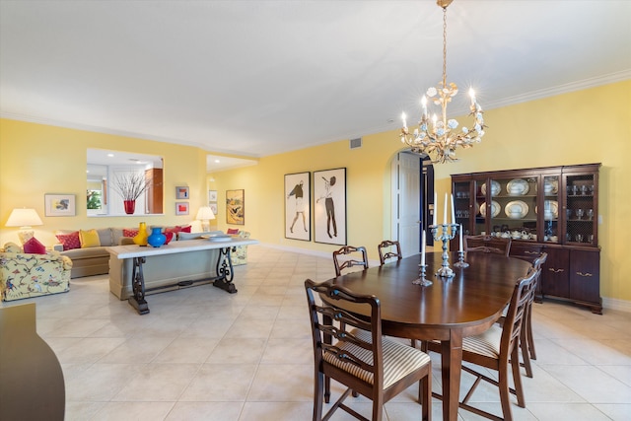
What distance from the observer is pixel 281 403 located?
6.12 feet

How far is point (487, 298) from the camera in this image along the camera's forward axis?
1.63 m

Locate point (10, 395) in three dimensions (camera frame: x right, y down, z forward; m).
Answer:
(-0.77, 0.47, 0.72)

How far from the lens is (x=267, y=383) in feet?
6.82

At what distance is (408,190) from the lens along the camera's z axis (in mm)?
6094

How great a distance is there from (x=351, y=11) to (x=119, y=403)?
10.6 feet

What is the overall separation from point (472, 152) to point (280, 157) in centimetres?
485

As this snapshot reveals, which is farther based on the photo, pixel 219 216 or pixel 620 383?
pixel 219 216

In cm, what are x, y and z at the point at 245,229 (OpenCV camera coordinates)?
(-228, 61, 926)

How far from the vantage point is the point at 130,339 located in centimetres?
273

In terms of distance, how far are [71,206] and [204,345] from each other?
4534 mm

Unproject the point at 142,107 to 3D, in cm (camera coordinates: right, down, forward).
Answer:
(-267, -158, 442)

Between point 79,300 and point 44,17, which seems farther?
point 79,300

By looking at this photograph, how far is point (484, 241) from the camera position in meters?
3.55

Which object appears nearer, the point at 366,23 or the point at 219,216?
the point at 366,23

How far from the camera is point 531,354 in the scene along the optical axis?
2.35m

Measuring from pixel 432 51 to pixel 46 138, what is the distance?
247 inches

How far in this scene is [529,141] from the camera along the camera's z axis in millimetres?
3914

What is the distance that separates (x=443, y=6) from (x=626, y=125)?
2.89 meters

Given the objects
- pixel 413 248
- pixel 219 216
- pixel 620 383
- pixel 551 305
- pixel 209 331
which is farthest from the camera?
pixel 219 216

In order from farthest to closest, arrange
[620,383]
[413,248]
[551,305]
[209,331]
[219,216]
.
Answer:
[219,216] > [413,248] > [551,305] > [209,331] > [620,383]

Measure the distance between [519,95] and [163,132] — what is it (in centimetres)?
621

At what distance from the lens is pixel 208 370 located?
2242mm
